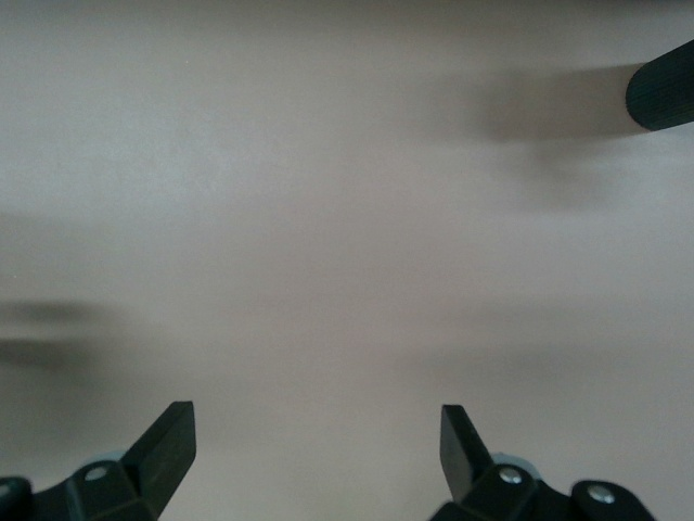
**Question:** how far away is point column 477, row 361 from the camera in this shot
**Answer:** 24.9 in

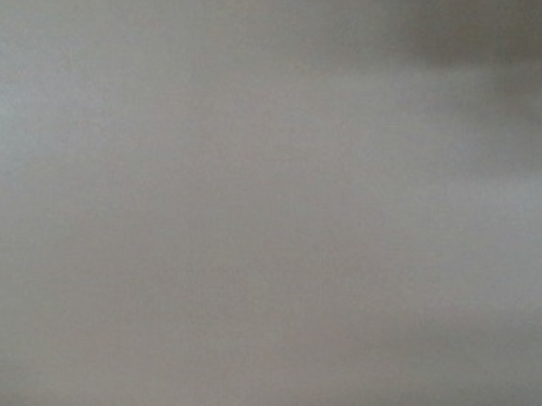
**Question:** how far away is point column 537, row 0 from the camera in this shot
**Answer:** 24.7 in

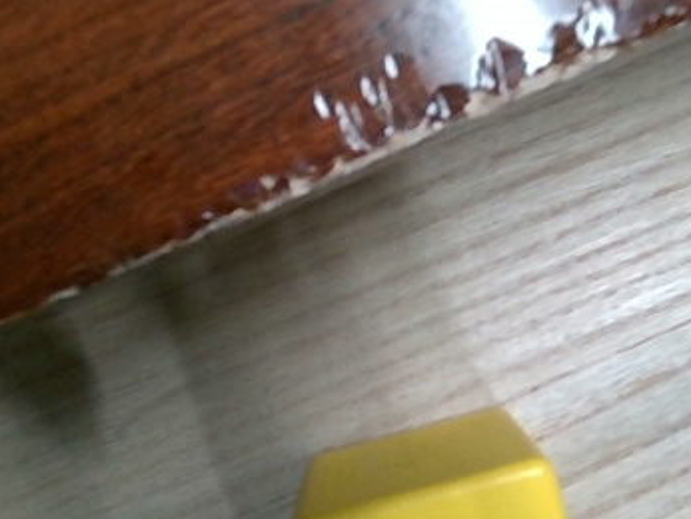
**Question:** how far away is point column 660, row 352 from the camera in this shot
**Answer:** 7.2 in

